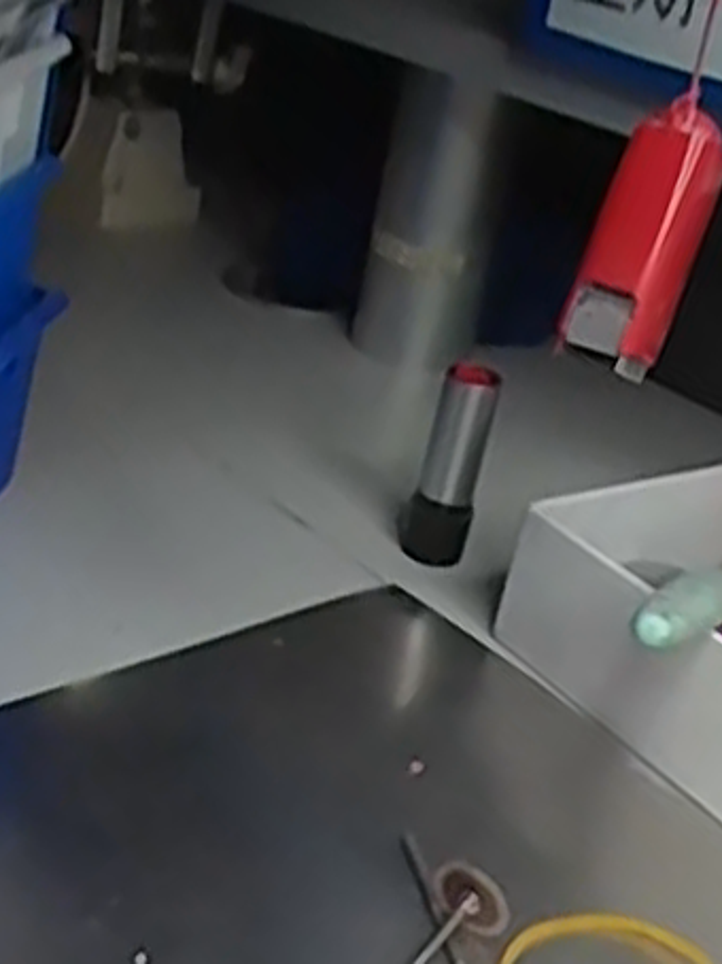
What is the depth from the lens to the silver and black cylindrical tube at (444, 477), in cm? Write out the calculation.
Opposite edges: (481, 363), (423, 564)
Actual span across the view ≈ 6.1 cm
Apparent span = sqrt((481 - 423)^2 + (564 - 363)^2) = 209 px
Focal length ≈ 1340 px
Distance from the camera = focal length * actual span / apparent span = 1340 * 6.1 / 209 = 39.1 cm
